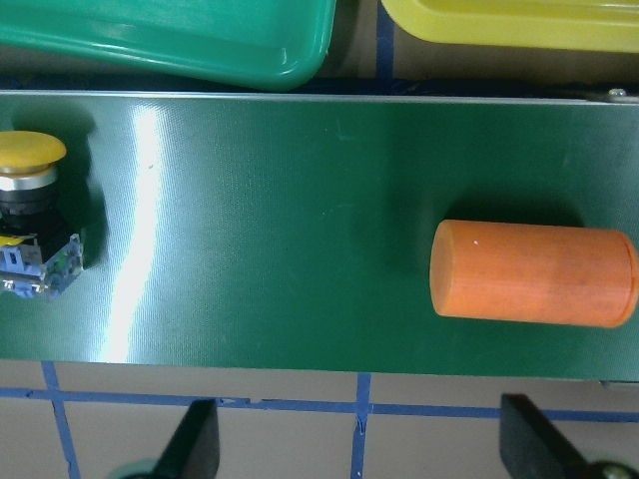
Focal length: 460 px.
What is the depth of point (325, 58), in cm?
27.0
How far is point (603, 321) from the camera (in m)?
0.208
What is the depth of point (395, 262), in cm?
23.9
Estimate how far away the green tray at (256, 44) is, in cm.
25.0
